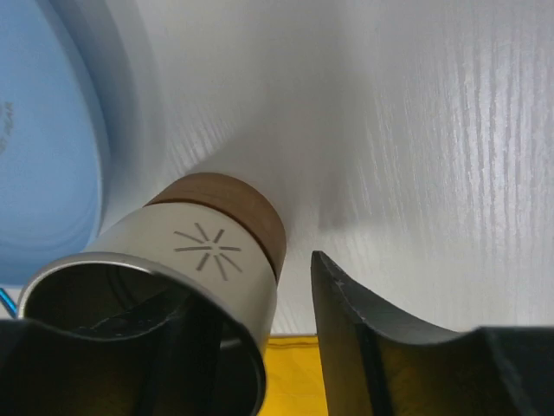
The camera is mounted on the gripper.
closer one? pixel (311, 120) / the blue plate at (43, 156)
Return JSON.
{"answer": "pixel (311, 120)"}
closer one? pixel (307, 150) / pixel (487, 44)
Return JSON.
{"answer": "pixel (487, 44)"}
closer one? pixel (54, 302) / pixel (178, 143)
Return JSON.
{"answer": "pixel (54, 302)"}
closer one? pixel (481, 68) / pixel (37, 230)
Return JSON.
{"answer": "pixel (481, 68)"}
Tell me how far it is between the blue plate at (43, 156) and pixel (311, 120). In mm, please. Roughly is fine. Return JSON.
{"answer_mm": 147}
